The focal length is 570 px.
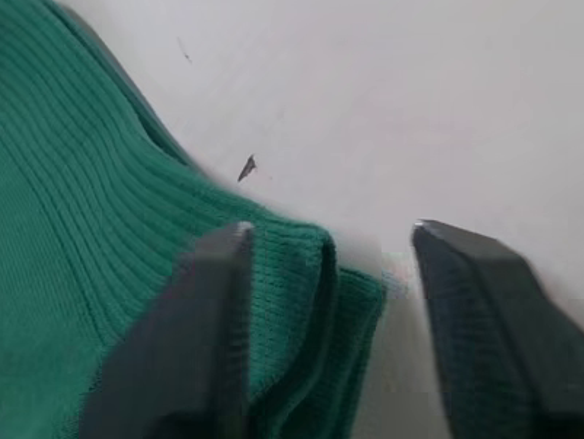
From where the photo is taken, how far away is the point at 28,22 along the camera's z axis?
17.3 centimetres

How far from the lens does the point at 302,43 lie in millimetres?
146

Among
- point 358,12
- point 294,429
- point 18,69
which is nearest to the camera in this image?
point 294,429

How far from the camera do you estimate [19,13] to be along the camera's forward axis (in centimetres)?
17.3

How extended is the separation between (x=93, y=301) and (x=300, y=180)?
61mm

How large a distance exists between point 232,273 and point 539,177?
0.229ft

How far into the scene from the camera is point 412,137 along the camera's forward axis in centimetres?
12.6

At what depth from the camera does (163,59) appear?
0.17 metres

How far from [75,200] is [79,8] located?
7.7 centimetres

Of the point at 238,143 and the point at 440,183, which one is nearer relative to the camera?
the point at 440,183

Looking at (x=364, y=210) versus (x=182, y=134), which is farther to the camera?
(x=182, y=134)

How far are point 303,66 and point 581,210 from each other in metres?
0.07

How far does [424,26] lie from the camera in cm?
13.3

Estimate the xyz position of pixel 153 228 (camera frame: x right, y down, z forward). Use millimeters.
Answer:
(-34, 2, 139)

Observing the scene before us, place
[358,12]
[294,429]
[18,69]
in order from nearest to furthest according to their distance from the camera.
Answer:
[294,429] → [358,12] → [18,69]

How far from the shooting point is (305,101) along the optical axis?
0.463ft

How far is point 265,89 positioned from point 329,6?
28mm

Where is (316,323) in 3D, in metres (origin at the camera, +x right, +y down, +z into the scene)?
(0.005, 0.020, 0.111)

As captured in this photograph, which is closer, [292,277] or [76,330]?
[292,277]

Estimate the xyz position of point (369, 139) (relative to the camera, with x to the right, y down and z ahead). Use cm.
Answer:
(1.8, -1.8, 13.1)

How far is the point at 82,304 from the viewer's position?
0.15 metres

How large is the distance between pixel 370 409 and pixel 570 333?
53 mm

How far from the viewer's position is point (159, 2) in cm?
17.4
